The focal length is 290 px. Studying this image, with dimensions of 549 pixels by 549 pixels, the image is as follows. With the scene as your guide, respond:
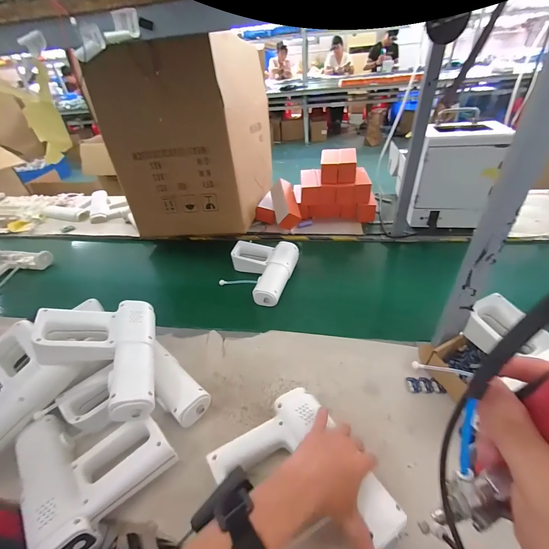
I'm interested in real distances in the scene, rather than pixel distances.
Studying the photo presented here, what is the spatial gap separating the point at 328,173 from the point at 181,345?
0.689 meters

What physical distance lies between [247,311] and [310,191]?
54.3cm

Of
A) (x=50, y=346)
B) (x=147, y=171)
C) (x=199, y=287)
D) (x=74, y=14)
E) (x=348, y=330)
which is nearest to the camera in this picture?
(x=74, y=14)

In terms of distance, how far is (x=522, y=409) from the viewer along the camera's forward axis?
0.152m

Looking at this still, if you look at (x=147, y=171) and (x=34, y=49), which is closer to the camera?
(x=34, y=49)

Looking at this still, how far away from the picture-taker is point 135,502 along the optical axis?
1.366 feet

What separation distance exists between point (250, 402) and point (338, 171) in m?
0.745

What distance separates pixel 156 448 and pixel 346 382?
12.89 inches

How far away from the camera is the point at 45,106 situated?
15.66 inches

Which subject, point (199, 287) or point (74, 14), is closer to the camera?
point (74, 14)

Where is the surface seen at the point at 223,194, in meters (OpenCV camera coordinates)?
(-0.150, -0.232, 0.844)

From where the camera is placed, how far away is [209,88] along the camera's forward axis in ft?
2.362

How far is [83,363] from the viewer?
1.734 feet

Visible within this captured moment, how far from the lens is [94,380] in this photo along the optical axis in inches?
20.94

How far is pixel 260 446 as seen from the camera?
0.419 m

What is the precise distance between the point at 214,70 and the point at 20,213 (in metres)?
1.140

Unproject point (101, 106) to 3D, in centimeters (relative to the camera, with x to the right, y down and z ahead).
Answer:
(-43.8, -42.4, 73.4)

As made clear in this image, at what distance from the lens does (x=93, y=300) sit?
0.686 meters

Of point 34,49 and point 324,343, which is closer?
point 34,49

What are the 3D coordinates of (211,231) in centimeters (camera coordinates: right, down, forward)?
(-20.2, -13.9, 93.2)

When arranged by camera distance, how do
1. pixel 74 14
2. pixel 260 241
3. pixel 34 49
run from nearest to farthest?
pixel 74 14 < pixel 34 49 < pixel 260 241

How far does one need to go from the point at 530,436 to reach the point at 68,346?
1.958ft

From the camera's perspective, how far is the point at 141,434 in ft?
1.576
